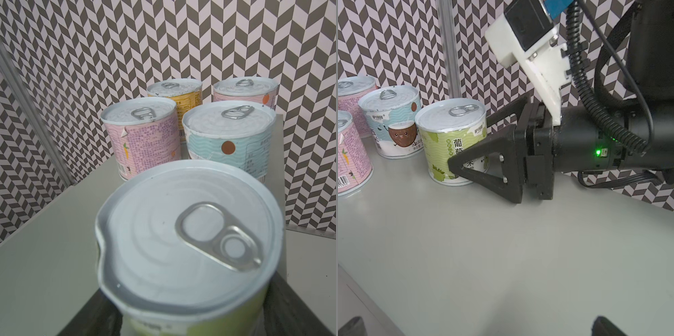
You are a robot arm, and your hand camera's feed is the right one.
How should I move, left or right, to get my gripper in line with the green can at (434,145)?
left
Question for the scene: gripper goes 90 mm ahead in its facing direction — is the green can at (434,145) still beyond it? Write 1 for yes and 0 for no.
1
